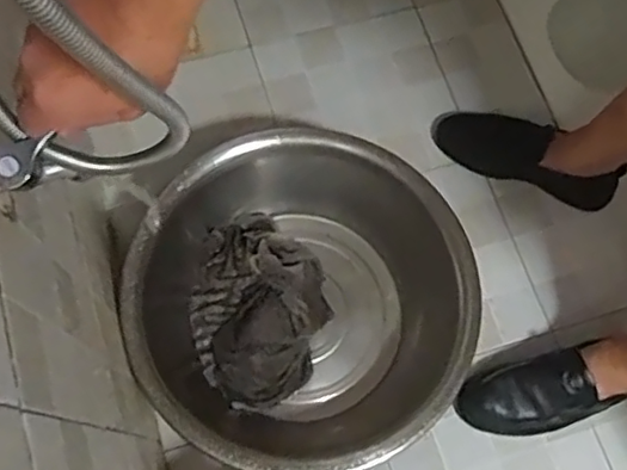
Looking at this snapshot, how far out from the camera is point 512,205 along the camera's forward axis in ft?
3.693

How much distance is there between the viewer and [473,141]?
1.145m

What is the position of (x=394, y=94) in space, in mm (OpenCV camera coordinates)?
(153, -264, 1329)

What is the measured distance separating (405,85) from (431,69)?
5.6 cm

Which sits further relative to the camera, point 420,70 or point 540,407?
point 420,70

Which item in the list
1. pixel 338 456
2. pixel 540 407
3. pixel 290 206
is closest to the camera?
pixel 338 456

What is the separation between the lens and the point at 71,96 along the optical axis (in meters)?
0.403

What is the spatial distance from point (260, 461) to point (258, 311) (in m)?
0.236

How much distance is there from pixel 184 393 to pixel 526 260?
1.833 ft

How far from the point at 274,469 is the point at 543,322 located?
0.481m

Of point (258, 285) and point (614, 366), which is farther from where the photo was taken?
point (258, 285)

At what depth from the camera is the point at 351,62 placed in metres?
1.324

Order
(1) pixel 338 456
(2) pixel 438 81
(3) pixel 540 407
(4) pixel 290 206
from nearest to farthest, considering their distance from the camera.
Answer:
(1) pixel 338 456
(3) pixel 540 407
(4) pixel 290 206
(2) pixel 438 81

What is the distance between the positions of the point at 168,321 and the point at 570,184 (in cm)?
66.4

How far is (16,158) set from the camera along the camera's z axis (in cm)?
46.4

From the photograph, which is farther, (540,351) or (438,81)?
(438,81)

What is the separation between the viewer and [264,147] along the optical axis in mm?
980

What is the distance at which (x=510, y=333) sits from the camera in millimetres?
1065

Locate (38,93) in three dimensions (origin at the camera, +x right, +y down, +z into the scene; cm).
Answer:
(-16.0, -8.2, 40.5)

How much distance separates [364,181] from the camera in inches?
42.53

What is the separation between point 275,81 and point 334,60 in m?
0.120

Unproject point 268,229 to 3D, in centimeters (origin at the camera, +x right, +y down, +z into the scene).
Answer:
(-6.9, -0.8, 105.9)

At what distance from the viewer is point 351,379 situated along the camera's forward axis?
39.91 inches
